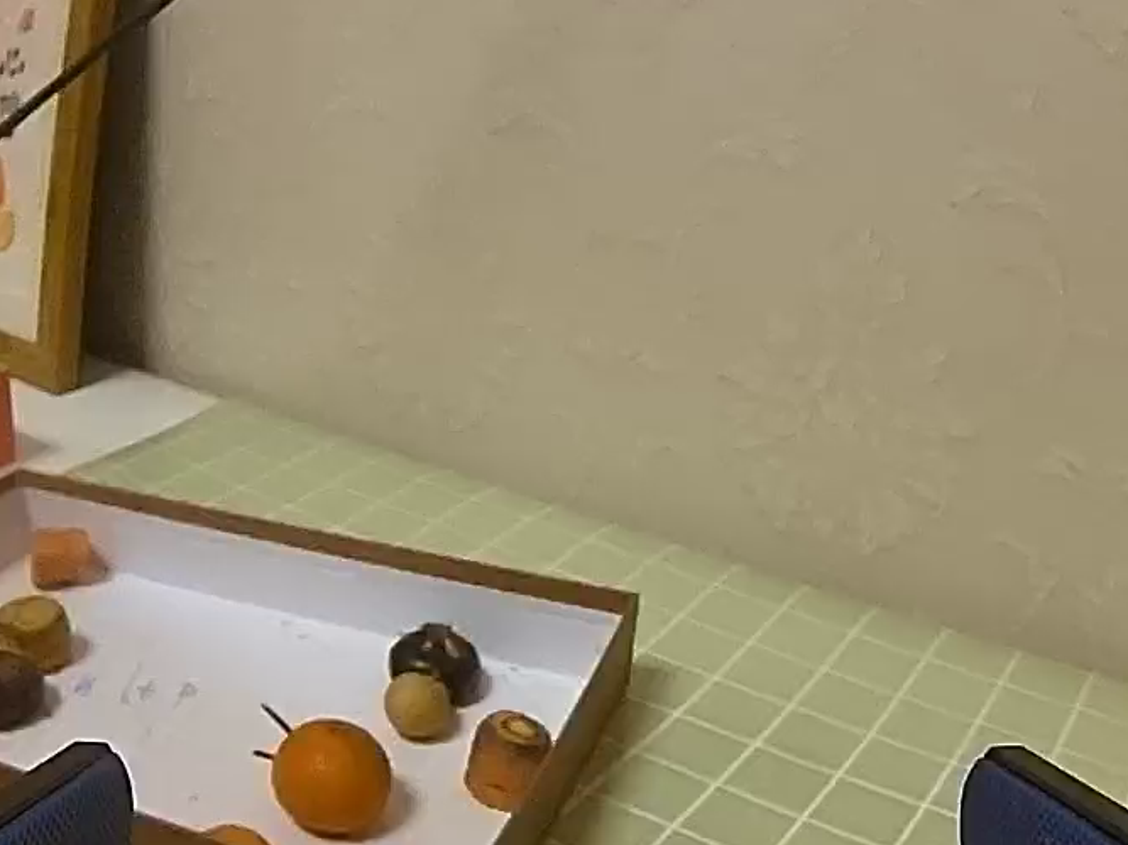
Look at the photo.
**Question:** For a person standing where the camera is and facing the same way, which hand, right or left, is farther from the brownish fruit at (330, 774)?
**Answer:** Right.

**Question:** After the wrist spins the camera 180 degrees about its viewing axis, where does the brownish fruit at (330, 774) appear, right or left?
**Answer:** Right.

